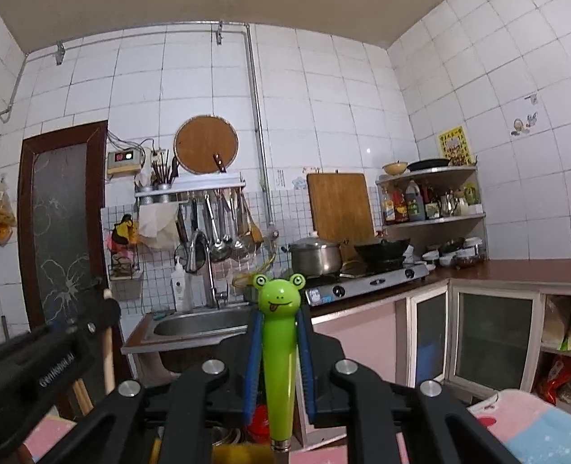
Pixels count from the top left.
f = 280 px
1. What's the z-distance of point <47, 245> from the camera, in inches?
45.9 inches
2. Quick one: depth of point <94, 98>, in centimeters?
128.7 centimeters
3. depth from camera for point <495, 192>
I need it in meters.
1.436 meters
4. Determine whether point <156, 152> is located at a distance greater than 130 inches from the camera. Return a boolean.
false
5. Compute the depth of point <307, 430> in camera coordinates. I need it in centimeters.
100.2 centimeters
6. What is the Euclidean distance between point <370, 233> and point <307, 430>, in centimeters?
126.1 centimeters
